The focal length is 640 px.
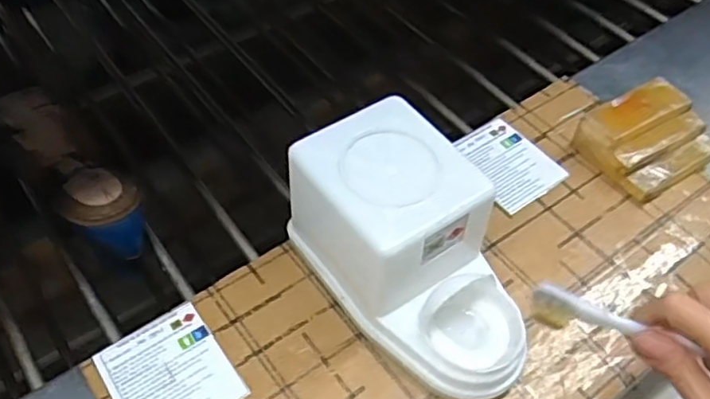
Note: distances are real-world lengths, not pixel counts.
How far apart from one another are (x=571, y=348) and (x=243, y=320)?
23.4 centimetres

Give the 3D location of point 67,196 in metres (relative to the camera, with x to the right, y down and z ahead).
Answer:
(-0.232, -0.003, 0.505)

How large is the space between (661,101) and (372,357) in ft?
1.115

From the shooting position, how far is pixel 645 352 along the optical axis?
34.5 cm

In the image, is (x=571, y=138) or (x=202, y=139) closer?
(x=571, y=138)

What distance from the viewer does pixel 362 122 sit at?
43.6 cm

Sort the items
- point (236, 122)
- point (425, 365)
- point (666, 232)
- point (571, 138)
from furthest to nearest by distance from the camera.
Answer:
point (236, 122)
point (571, 138)
point (666, 232)
point (425, 365)

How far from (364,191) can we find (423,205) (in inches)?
1.45

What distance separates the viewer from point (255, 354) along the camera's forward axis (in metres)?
0.438

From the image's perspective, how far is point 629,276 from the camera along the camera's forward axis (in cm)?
49.0

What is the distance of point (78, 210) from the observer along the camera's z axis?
1.635 ft

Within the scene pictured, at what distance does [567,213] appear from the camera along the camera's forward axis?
20.65 inches

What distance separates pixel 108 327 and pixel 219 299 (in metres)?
0.106

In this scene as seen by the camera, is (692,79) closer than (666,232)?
No

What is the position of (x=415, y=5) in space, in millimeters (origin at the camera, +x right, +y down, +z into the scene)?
(84, -272, 896)

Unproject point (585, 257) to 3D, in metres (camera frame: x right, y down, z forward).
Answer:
(0.178, 0.045, 0.498)

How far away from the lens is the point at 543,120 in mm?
593

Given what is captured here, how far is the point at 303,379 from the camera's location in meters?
0.427

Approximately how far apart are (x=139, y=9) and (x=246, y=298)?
558 mm

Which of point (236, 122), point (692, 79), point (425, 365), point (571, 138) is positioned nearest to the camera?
point (425, 365)

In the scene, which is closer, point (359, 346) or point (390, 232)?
point (390, 232)

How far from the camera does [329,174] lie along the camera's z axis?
0.403 m

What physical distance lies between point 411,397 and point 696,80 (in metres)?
0.454
